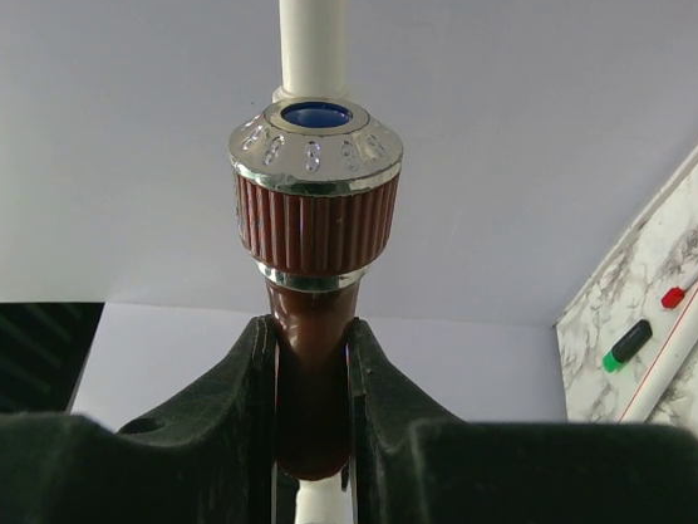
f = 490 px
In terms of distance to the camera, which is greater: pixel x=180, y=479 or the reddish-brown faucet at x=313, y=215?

the reddish-brown faucet at x=313, y=215

